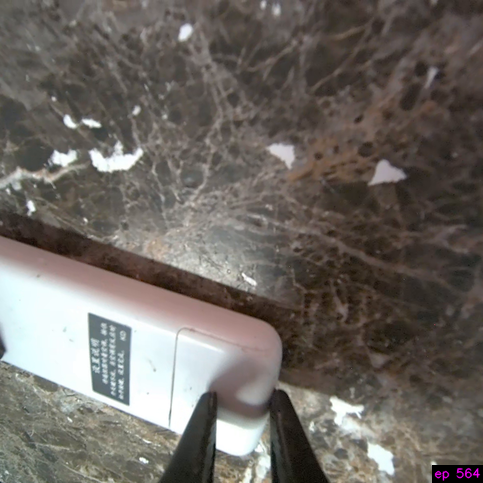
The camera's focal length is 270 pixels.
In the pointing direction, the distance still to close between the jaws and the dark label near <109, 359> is 1.2 cm.
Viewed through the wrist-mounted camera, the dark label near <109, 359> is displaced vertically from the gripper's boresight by 0.9 cm up.
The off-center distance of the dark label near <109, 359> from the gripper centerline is 4.7 cm left.
